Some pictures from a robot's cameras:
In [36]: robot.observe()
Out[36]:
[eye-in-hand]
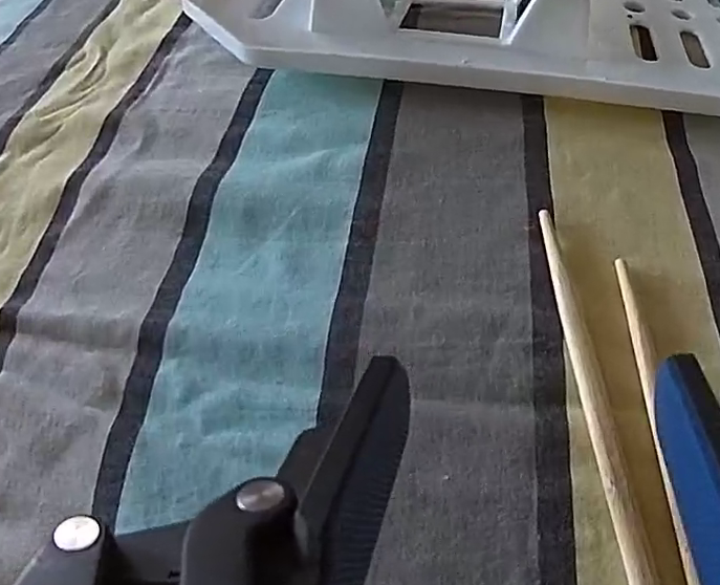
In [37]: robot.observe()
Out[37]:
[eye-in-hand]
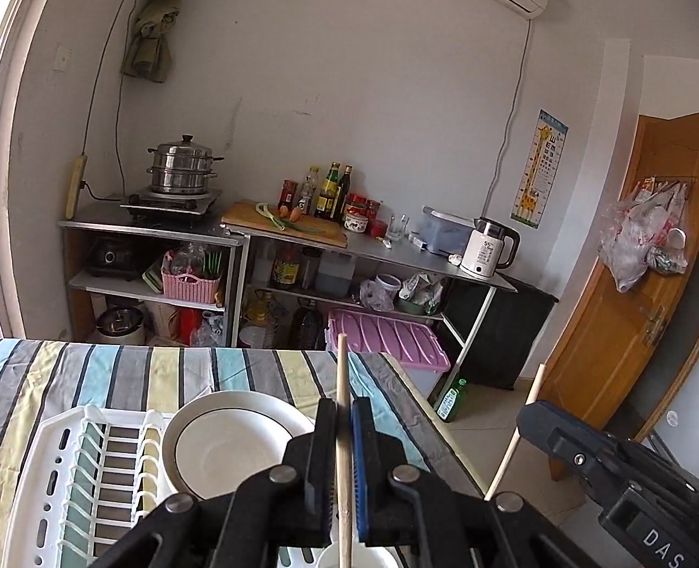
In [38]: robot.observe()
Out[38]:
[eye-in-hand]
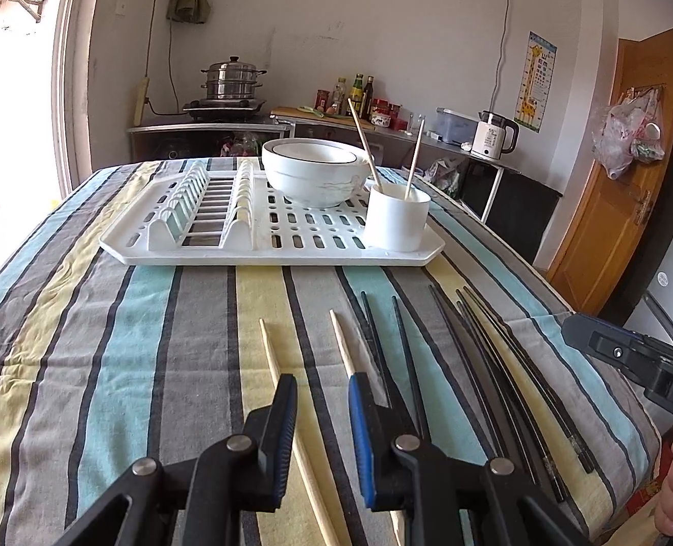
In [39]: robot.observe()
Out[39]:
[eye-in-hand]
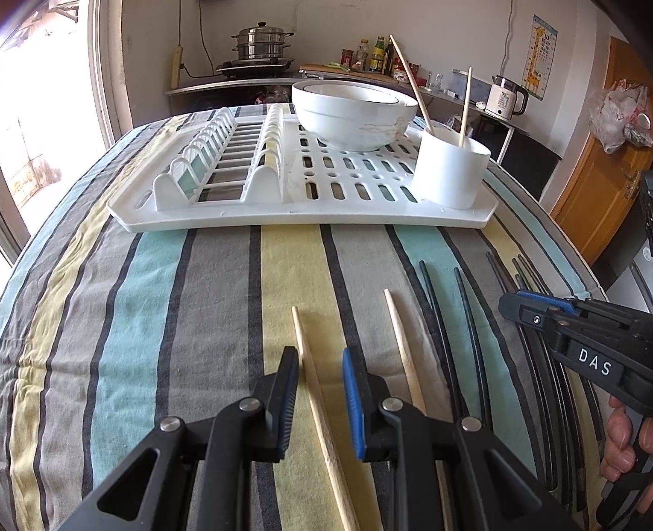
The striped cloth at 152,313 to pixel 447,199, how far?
24.6 cm
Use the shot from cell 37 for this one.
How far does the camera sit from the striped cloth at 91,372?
35.5 cm
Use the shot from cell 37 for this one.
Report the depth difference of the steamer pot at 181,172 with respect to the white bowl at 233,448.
77.5 cm
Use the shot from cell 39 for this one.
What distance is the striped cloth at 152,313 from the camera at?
13.0 cm
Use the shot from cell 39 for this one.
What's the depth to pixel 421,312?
15.2 cm
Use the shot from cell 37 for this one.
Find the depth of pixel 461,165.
153.5 cm
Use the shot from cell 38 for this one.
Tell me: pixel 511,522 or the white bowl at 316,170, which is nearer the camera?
pixel 511,522
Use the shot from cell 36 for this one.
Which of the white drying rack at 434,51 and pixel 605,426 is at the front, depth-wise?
pixel 605,426
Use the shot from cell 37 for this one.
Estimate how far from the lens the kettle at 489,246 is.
122.9 cm
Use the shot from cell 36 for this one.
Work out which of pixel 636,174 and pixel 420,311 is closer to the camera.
pixel 420,311
